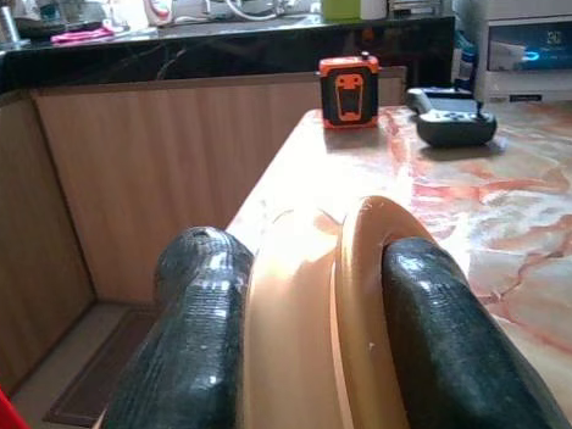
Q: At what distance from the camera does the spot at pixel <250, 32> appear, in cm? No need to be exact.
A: ~107 centimeters.
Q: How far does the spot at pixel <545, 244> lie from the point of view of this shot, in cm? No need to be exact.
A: ~37 centimeters.
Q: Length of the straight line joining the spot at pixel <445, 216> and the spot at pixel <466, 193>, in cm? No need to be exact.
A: ~6 centimeters.
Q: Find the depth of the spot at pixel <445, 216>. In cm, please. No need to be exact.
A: ~43 centimeters.
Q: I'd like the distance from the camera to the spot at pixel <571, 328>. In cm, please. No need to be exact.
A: ~29 centimeters.
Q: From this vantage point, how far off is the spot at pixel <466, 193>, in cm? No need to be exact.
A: ~47 centimeters.
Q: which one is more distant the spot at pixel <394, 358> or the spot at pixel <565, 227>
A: The spot at pixel <565, 227>.
